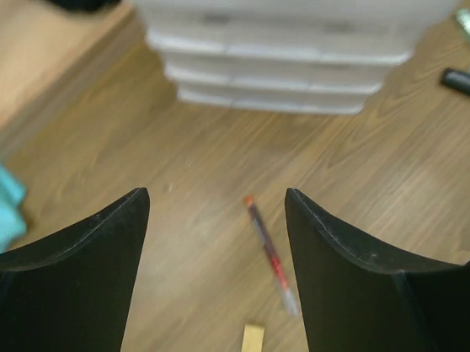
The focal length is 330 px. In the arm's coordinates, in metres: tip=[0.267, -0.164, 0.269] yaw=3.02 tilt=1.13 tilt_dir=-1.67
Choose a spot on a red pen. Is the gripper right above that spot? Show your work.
Red pen: pixel (289, 297)
Going straight down, the gripper lands at: (238, 222)
Offset right in the picture ≈ 0.058 m
Offset up in the picture ≈ -0.085 m
Picture right, in the arm's axes = (cos(yaw), sin(yaw)) = (cos(3.02), sin(3.02)) = (-0.993, 0.121)
Picture up, in the arm's axes = (-sin(yaw), cos(yaw)) = (-0.121, -0.993)
Move = offset right × picture right + offset up × picture up = 0.058 × (-0.993, 0.121) + (-0.085) × (-0.121, -0.993) = (-0.047, 0.091) m
New position = tip + move = (0.267, -0.164) + (-0.047, 0.091) = (0.220, -0.073) m
Length of the move = √((-0.047)² + 0.091²) = 0.102 m
Lined up (within 0.02 m)? 0.102 ≥ 0.02, so no
